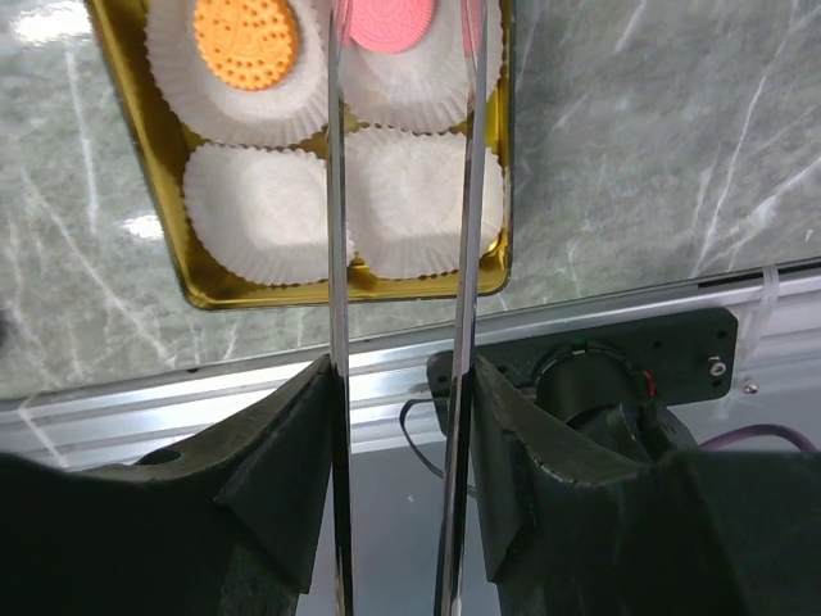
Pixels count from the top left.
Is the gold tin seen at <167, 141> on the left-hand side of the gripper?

yes

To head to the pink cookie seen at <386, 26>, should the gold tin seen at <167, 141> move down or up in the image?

up

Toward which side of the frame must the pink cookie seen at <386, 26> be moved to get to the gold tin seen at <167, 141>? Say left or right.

left

